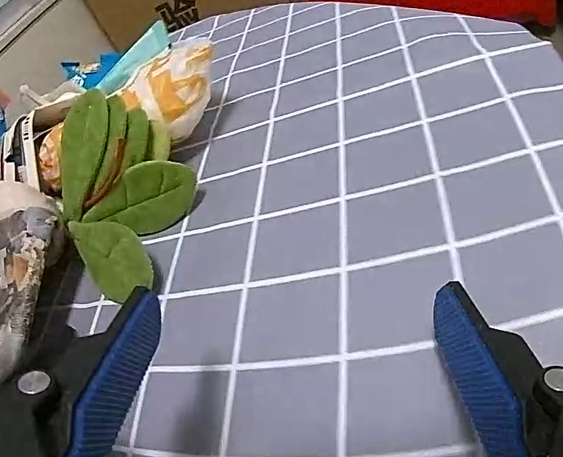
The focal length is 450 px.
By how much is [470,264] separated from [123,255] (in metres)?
0.139

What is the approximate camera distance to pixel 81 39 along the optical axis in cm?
97.9

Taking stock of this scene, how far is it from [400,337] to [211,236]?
0.098 meters

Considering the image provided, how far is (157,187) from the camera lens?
0.208m

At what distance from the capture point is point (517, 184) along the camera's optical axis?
14.6 centimetres

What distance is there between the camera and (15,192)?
0.715 ft

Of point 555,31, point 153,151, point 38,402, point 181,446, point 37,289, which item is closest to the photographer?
point 38,402

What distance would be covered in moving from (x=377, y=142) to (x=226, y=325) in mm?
99

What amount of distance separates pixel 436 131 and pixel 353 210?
0.164 feet

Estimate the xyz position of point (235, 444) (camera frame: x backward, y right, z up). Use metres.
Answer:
(-0.132, -0.015, -0.069)

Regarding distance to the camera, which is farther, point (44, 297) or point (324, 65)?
point (324, 65)

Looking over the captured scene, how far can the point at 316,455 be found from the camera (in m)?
0.121

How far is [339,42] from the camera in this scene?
0.847 feet

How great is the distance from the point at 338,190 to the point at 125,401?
0.121 meters

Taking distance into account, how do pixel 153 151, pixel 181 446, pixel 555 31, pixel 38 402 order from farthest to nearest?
pixel 555 31 > pixel 153 151 > pixel 181 446 > pixel 38 402

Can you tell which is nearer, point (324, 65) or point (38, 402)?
point (38, 402)

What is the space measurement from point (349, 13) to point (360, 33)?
0.035 meters

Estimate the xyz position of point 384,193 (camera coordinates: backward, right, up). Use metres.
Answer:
(-0.172, 0.039, 0.013)

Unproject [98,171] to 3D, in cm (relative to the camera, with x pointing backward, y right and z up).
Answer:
(-21.2, -9.1, 2.6)

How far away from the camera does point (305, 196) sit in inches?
7.44

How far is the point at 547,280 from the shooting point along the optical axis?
0.121 metres

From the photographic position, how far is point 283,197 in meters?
0.195

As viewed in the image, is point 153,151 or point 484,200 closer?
point 484,200
